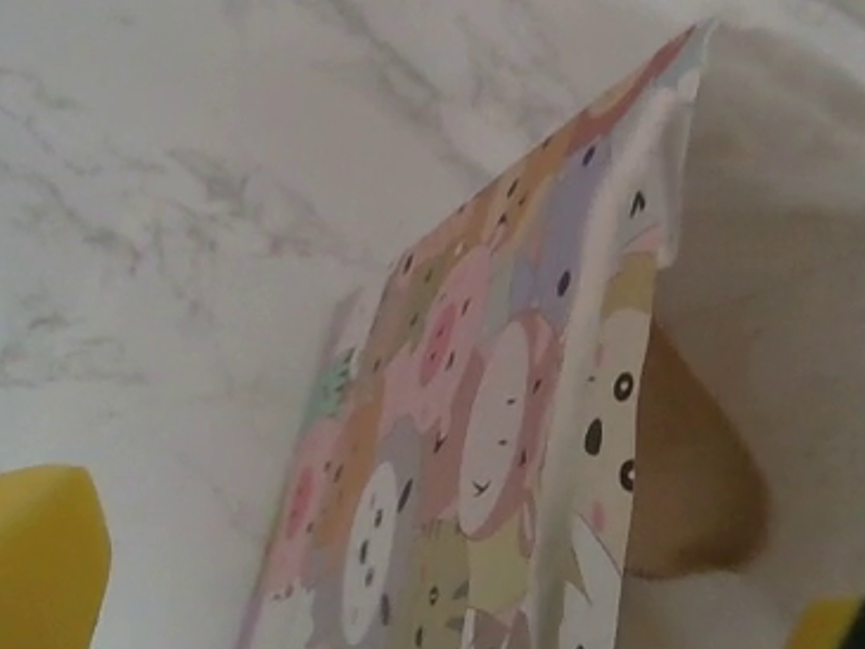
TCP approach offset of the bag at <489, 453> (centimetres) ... 7.2
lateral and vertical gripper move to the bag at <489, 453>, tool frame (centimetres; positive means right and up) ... [-0.1, -5.6]
